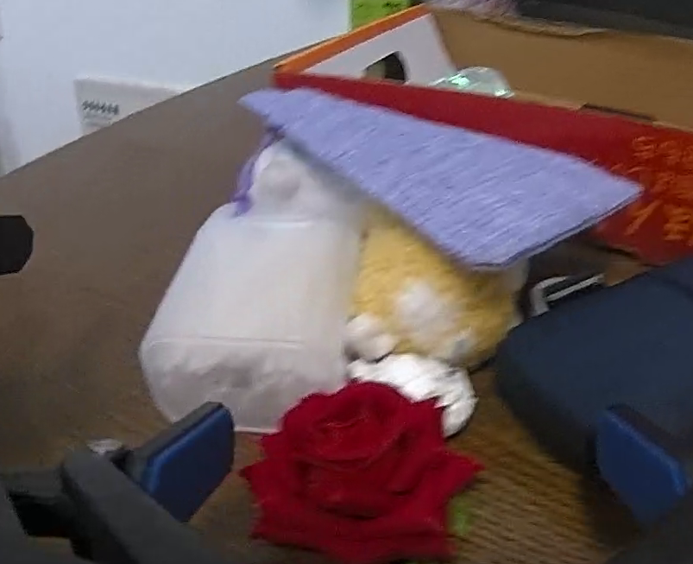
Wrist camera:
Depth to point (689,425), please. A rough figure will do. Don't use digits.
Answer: Sixteen centimetres
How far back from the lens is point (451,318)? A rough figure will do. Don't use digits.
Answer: Twenty centimetres
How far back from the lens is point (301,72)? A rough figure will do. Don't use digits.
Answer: Thirty-one centimetres
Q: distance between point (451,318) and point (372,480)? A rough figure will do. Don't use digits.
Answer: Six centimetres
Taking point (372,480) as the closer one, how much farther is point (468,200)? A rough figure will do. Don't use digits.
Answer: Five centimetres
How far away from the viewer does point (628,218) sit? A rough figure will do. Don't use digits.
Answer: Twenty-seven centimetres
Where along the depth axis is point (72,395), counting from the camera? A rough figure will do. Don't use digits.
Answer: Twenty-three centimetres
